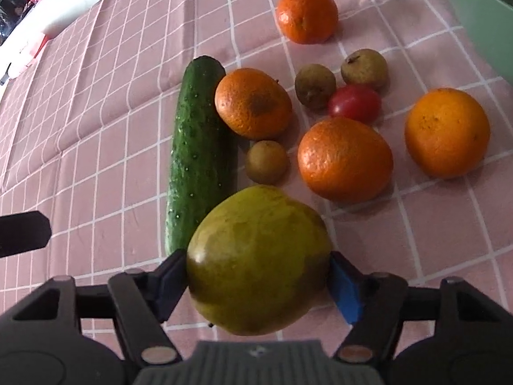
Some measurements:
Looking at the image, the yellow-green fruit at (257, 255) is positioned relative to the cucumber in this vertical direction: down.
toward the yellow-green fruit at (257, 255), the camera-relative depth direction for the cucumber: closer
